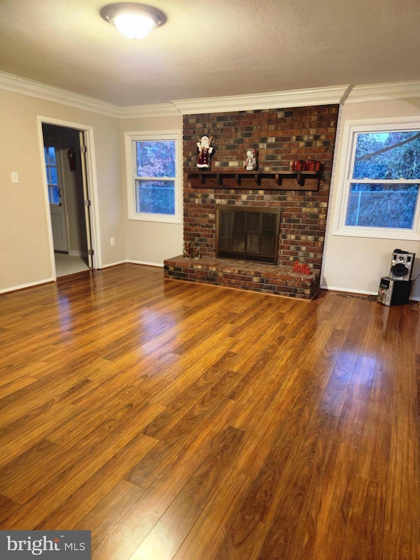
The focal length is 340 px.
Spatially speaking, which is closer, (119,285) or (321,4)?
(321,4)

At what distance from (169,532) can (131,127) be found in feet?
17.9

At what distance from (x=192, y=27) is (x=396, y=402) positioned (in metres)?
2.99

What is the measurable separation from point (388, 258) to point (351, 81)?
2.06 metres

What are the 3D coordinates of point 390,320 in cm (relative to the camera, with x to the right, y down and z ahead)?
(186, 42, 355)

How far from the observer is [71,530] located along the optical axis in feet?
4.32

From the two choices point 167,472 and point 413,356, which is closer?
point 167,472

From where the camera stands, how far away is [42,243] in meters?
4.52

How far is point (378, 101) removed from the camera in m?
3.96

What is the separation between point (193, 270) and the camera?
482cm

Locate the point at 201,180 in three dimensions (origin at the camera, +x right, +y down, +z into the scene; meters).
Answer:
(-0.13, -1.45, 5.02)

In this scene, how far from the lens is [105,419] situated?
1.96m

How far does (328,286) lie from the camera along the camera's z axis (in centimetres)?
463

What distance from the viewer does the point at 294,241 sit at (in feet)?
15.3

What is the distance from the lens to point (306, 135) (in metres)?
4.34

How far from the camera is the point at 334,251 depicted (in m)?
4.51

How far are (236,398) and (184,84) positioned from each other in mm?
3554

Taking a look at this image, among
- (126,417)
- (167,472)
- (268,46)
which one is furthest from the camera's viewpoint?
(268,46)

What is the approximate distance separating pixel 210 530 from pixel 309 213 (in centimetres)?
388

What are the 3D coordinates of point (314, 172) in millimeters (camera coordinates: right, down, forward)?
(1283, -1311, 4223)

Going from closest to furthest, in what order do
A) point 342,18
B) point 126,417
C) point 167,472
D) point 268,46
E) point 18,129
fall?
point 167,472, point 126,417, point 342,18, point 268,46, point 18,129

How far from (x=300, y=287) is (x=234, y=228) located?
1.40 m

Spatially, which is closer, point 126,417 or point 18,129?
point 126,417
